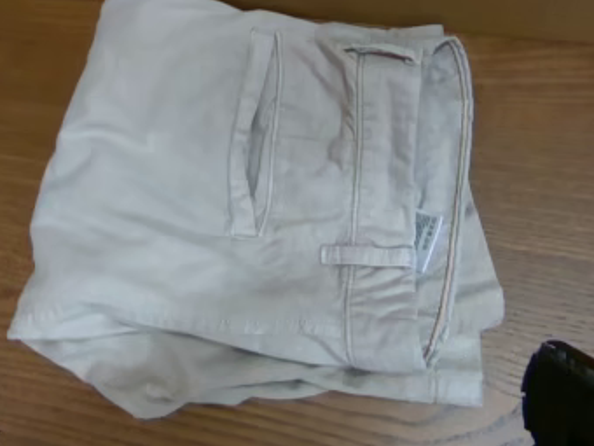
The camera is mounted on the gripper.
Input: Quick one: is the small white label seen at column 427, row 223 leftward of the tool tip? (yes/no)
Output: No
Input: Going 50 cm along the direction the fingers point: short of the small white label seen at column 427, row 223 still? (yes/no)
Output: No
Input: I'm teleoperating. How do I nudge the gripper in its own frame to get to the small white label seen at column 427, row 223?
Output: Right by 10.3 cm, down by 11.5 cm, forward by 22.6 cm
